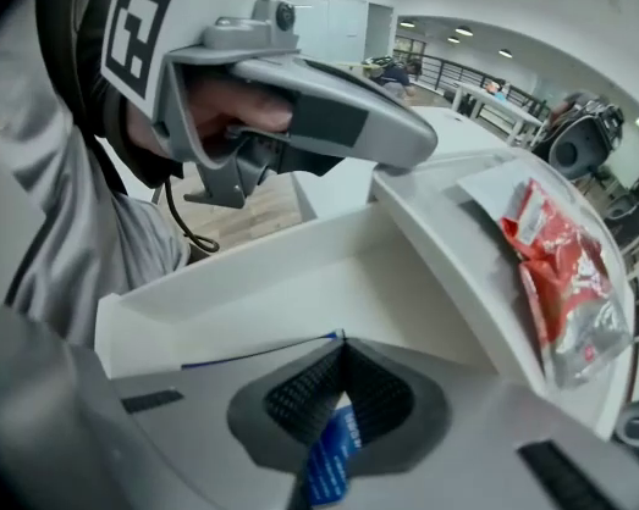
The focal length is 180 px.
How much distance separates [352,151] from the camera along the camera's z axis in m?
0.097

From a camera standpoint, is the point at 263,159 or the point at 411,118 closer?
the point at 411,118

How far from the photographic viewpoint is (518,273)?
0.190 ft

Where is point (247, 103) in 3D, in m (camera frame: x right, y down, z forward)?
(-0.043, -0.083, 0.083)

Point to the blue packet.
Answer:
[328, 464]

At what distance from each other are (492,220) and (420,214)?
0.156ft

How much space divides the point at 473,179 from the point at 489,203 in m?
0.017

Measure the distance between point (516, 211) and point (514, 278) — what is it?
0.135ft

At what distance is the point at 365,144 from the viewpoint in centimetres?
9.2

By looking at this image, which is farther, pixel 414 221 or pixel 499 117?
pixel 499 117

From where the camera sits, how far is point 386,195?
86 mm

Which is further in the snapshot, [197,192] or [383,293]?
[197,192]

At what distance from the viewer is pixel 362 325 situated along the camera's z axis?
0.113m

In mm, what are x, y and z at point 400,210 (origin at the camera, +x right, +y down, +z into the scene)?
(38, -21, 80)

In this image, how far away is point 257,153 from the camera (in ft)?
0.409

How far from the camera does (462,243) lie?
0.069 metres

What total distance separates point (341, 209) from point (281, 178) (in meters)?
1.435

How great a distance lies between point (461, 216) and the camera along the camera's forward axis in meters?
0.076
